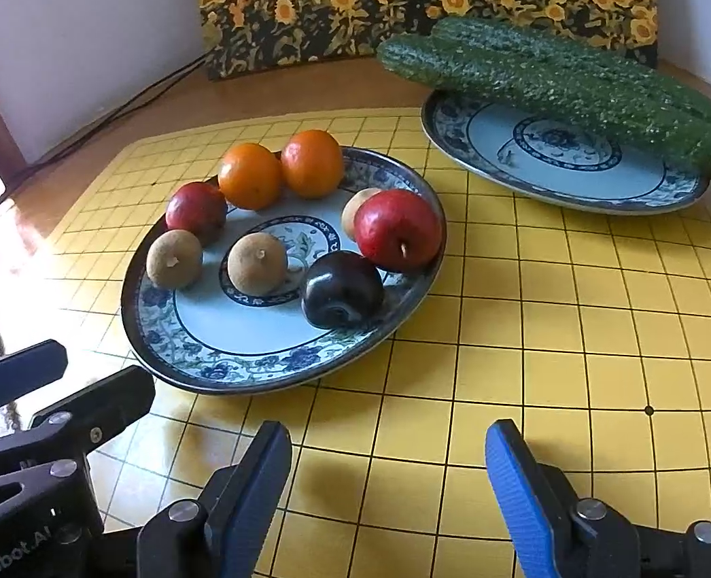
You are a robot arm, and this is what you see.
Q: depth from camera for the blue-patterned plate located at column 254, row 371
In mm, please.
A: Looks like 143 mm.
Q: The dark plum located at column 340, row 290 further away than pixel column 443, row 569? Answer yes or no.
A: Yes
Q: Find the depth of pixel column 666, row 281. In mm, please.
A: 147 mm.
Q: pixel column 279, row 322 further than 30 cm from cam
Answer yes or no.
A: No
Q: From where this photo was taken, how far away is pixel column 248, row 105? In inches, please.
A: Around 13.5 in.
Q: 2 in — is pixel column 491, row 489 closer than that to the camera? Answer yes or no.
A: No
